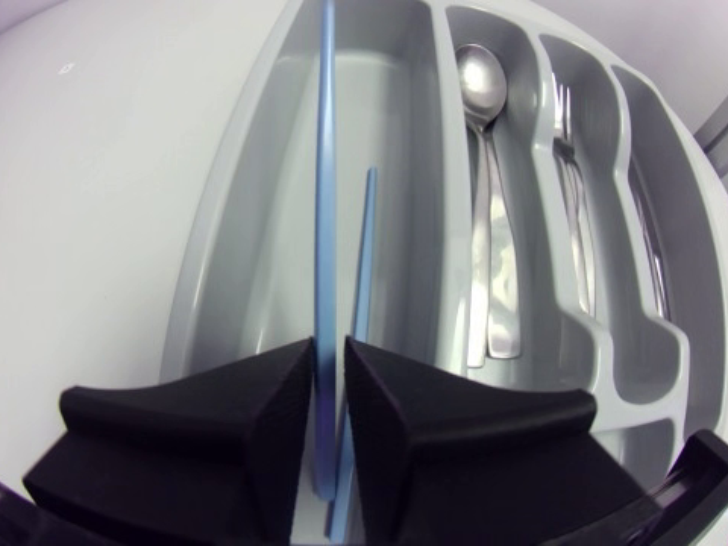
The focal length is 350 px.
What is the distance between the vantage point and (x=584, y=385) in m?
0.104

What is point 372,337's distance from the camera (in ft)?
0.477

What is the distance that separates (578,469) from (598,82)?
0.800 ft

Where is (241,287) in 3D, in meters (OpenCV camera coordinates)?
(-0.049, 0.006, 0.132)

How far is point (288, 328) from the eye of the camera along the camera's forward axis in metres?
0.144

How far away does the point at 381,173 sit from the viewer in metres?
0.176

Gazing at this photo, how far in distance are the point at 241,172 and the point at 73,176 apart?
156 mm

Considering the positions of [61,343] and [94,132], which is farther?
[94,132]

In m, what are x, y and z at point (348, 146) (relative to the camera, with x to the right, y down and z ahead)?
(-0.008, -0.070, 0.181)

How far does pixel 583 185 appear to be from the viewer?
18.3 centimetres

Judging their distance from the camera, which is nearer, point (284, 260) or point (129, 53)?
point (284, 260)

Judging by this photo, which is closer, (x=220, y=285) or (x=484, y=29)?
(x=220, y=285)

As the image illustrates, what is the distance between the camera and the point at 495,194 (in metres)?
0.173

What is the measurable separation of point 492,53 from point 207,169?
19.7 cm

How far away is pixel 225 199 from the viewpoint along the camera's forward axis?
0.107 metres

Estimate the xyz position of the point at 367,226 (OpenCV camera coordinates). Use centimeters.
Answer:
(0.2, -2.2, 16.4)

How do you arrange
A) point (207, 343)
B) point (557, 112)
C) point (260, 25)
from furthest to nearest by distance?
point (260, 25) → point (557, 112) → point (207, 343)

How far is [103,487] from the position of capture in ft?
0.099

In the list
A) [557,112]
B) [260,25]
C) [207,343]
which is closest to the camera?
[207,343]

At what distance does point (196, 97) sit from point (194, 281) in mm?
162

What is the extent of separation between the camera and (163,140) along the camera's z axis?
176 mm

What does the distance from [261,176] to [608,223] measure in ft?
0.647

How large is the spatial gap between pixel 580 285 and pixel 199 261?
0.177m
